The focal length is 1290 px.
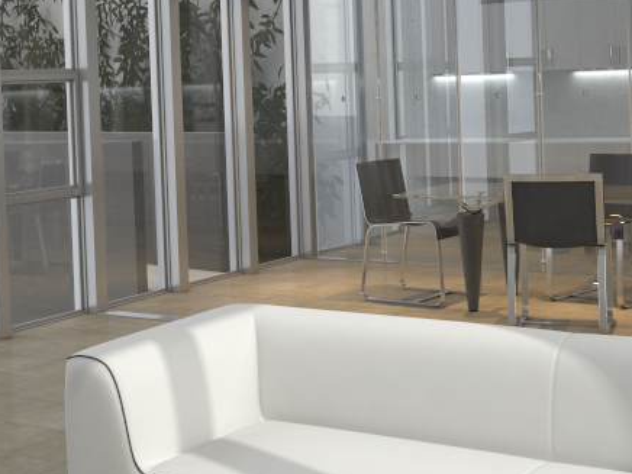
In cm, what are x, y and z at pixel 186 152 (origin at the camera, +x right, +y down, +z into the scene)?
(-96, -62, 945)

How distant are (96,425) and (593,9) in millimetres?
6464

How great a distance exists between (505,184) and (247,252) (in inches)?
122

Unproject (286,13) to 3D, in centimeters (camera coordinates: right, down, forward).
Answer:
(-24, -185, 1056)

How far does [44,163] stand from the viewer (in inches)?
321

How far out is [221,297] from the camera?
29.6 feet

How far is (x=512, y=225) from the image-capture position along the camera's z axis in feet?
24.6

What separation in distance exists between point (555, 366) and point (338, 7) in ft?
22.6

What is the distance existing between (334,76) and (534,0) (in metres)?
1.81

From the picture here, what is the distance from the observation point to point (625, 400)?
149 inches

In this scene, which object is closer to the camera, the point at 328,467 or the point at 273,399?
the point at 328,467

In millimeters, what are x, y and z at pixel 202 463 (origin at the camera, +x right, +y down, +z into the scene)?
(-341, 668, 3887)

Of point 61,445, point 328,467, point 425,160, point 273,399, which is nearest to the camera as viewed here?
point 328,467

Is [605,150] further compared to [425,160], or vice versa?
[425,160]

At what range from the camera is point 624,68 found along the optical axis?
9.33m

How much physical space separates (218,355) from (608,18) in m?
5.93

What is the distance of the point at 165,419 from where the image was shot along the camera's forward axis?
4.00 metres

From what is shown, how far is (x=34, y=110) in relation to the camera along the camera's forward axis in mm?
8045

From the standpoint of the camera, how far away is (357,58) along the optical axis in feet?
34.0

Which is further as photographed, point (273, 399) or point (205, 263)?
point (205, 263)

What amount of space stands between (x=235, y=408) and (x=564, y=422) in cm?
107

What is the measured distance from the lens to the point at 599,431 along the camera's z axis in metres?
3.83

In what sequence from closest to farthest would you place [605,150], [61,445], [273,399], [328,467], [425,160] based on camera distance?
1. [328,467]
2. [273,399]
3. [61,445]
4. [605,150]
5. [425,160]
